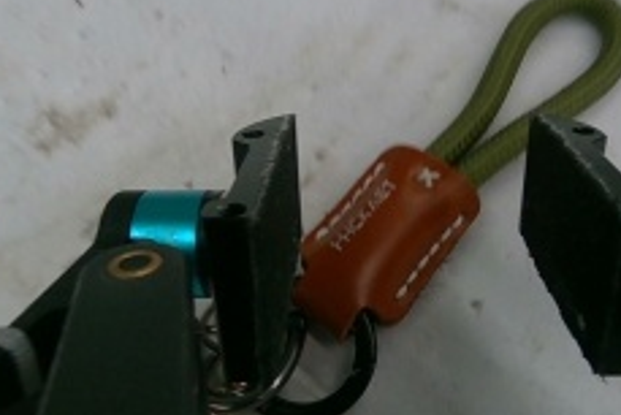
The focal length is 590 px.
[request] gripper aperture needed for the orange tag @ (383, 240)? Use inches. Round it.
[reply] 1
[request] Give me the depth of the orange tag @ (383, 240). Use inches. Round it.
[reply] 4
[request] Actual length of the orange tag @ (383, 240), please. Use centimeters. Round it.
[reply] 4
